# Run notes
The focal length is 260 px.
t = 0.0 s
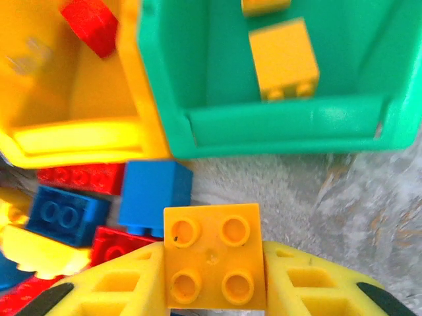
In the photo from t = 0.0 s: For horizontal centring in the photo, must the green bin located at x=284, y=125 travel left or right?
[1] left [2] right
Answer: 1
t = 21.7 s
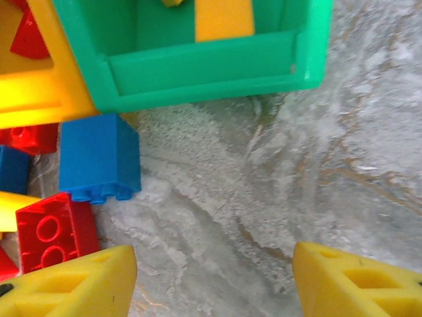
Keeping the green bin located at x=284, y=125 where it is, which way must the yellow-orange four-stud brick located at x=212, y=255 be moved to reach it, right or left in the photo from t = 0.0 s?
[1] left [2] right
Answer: 2
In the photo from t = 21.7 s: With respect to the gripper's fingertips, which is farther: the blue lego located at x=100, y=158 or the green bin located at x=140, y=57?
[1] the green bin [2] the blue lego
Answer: 1
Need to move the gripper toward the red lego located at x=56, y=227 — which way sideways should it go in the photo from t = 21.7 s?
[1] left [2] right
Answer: 1
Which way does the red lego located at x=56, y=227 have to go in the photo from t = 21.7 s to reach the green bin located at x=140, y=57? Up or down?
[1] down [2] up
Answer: 2
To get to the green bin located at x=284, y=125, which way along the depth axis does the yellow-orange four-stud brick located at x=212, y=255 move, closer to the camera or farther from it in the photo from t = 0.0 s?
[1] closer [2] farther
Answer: 2
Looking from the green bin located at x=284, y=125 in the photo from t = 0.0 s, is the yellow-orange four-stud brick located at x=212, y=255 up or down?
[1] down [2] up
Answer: 1
